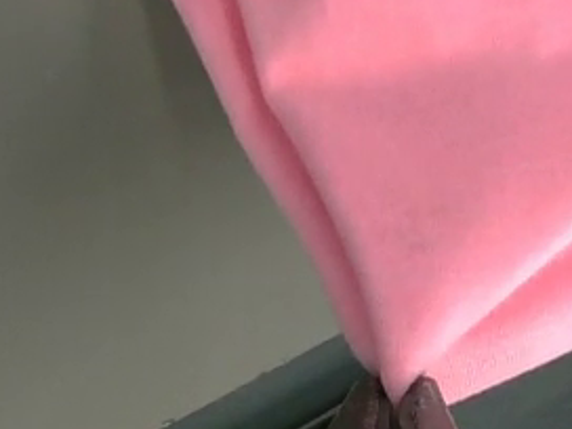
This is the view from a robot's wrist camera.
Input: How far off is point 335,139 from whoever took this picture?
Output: 0.148 m.
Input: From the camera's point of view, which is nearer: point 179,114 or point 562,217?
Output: Point 562,217.
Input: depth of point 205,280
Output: 0.229 m.
